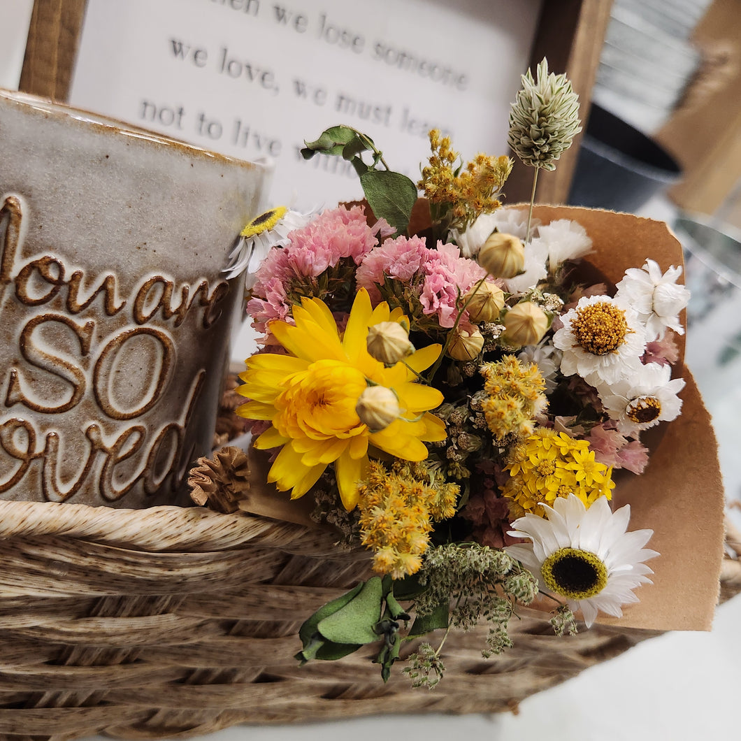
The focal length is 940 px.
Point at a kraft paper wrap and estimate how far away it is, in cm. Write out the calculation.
Position in the image: (667, 472)
Endpoints: (537, 206), (693, 628)
Span in the image = sqrt((693 - 537)**2 + (628 - 206)**2) = 450 px
Real span ~ 14.1 cm
Depth = focal length * real span / span in the image = 940 * 14.1 / 450 = 29.5 cm
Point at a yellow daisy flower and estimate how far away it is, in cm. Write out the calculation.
Position in the image: (333, 397)
Endpoints: (237, 409), (439, 391)
Span in the image = sqrt((439 - 237)**2 + (409 - 391)**2) = 203 px
Real span ~ 5.2 cm
Depth = focal length * real span / span in the image = 940 * 5.2 / 203 = 24.1 cm
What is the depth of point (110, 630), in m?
0.266
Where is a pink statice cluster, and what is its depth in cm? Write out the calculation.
Position in the image: (310, 261)
Endpoints: (248, 311), (363, 217)
Span in the image = sqrt((363 - 248)**2 + (311 - 217)**2) = 149 px
Real span ~ 4.2 cm
Depth = focal length * real span / span in the image = 940 * 4.2 / 149 = 26.5 cm
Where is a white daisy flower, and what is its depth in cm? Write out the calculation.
Position in the image: (584, 555)
Endpoints: (514, 522), (650, 581)
Span in the image = sqrt((650 - 514)**2 + (581 - 522)**2) = 148 px
Real span ~ 4.0 cm
Depth = focal length * real span / span in the image = 940 * 4.0 / 148 = 25.4 cm
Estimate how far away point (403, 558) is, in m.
0.228
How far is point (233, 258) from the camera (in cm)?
27.5
